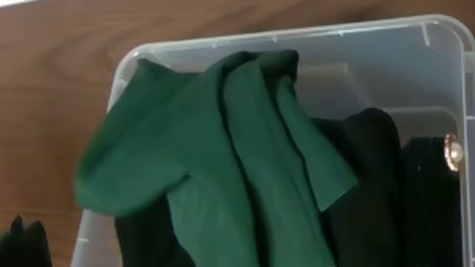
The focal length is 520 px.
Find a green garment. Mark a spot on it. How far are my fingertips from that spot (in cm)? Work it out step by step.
Where the fingertips would meet: pixel (301, 266), depth ≈ 9.5 cm
Green garment: pixel (208, 137), depth ≈ 32.3 cm
Ahead = object depth − fingertip depth = 32.3 − 9.5 = 22.8 cm
Right of the fingertips ≈ -5.8 cm
Down from the fingertips ≈ 0.3 cm
Distance = √(ahead² + right² + down²) = √(22.8² + (-5.8)² + 0.3²) = 23.5 cm
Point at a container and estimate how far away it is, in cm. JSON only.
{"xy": [393, 64], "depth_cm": 40.5}
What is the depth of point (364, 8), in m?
0.52
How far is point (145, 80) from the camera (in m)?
0.39
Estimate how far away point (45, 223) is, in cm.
54.6
